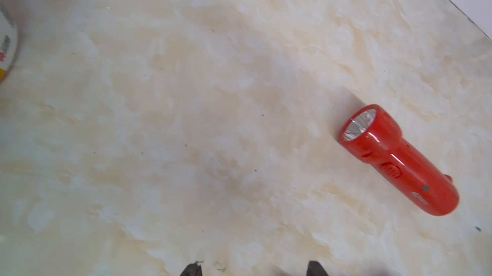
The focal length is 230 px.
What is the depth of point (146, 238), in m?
0.16
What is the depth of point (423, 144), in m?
0.26
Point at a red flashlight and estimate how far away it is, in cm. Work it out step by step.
Location: (372, 139)
Endpoints: (351, 117), (455, 208)
Apparent span = sqrt((455 - 351)**2 + (208 - 117)**2) = 138 px
Real span ~ 12.2 cm
Distance = focal length * real span / apparent span = 230 * 12.2 / 138 = 20.3 cm
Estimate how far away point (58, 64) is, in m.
0.17
